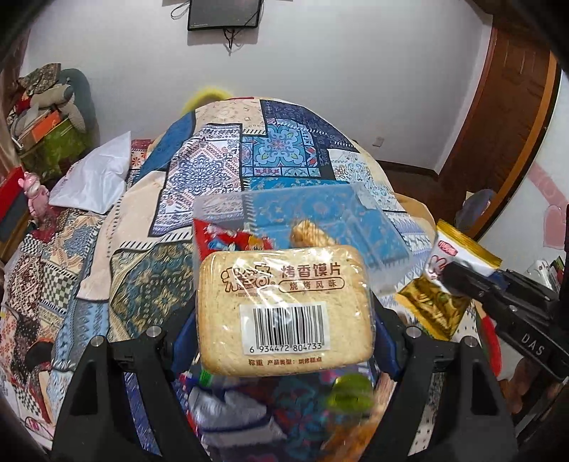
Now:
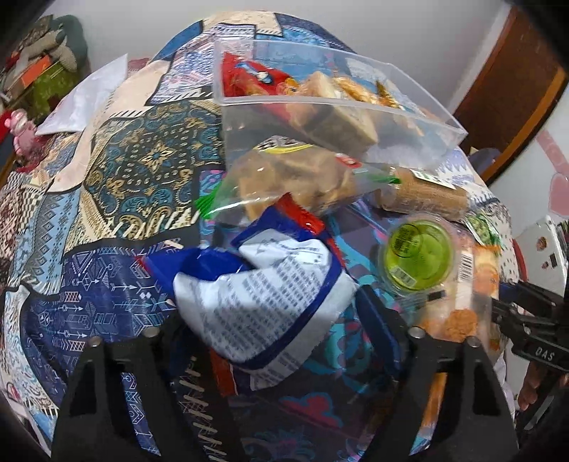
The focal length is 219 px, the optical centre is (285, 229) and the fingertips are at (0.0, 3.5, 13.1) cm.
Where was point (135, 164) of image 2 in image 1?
[150, 305]
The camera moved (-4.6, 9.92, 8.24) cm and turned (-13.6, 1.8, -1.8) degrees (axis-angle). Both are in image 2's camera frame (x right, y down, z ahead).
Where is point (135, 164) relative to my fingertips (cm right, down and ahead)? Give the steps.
Same point in image 1: (150, 305)
Lens distortion: too large to triangulate
Estimated depth ≈ 16.3 cm
Right of the camera ≈ -14.0 cm
Down from the camera ≈ -6.0 cm
From the fingertips = (right, down, depth) - fingertips = (-14.0, -6.0, 16.3) - (0.0, 3.5, 13.1) = (-14.0, -9.5, 3.2) cm
If I closed now, would that point be between the fingertips? no
